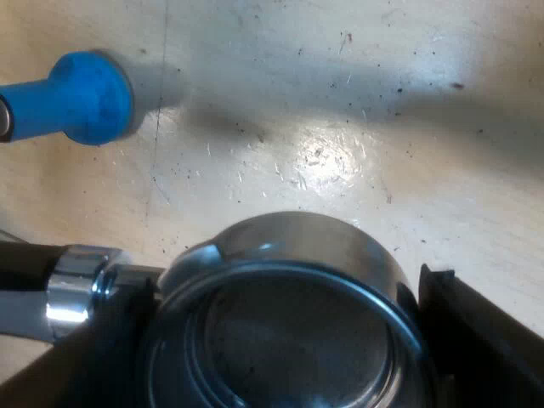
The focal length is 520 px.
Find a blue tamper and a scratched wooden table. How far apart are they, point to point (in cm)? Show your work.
Blue tamper: pixel (81, 98), depth ≈ 25.9 cm
Scratched wooden table: pixel (340, 127), depth ≈ 24.9 cm
Offset across the image ≈ 12.9 cm
Depth offset = 25.9 − 24.9 = 1.0 cm
Total distance = √(offset across the image² + depth offset²) = √(12.9² + 1.0²) = 12.9 cm
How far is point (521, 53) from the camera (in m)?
0.212
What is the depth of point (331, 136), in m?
0.252
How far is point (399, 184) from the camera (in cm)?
24.7
